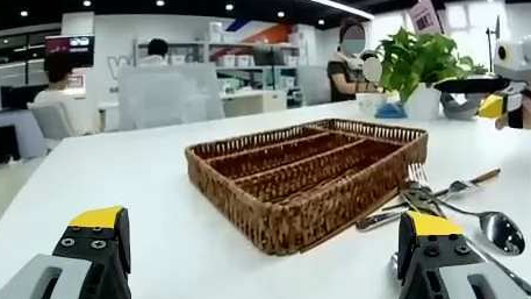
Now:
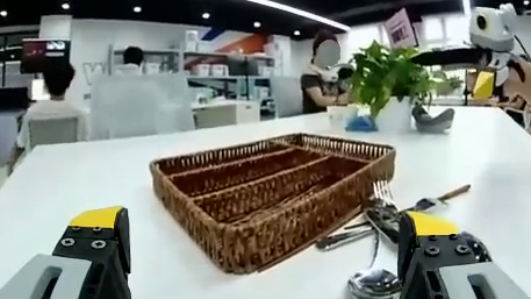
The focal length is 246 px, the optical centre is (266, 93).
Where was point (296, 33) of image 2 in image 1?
[321, 22]
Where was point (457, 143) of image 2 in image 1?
[484, 129]
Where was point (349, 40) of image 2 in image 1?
[373, 28]
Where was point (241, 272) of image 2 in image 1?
[283, 254]
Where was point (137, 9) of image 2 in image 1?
[160, 3]
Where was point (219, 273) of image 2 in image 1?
[260, 255]
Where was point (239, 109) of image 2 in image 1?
[266, 99]
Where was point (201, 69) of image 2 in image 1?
[226, 60]
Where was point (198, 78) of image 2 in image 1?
[223, 69]
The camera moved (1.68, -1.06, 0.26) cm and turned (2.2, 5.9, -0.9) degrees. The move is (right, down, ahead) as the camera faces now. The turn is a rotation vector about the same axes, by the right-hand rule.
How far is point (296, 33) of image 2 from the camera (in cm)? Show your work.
Match in image 1: (321, 22)
Lens distortion: small
With the camera's turn undone = (321, 22) rotated by (-2.2, -5.9, 0.9) degrees = (295, 34)
Disparity in x = 295 − 296 = -1 px, too small to triangulate
Depth ≈ 535.3 cm
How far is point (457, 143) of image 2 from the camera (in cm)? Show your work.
Match in image 1: (484, 129)
Lens distortion: too large to triangulate
Depth ≈ 50.8 cm
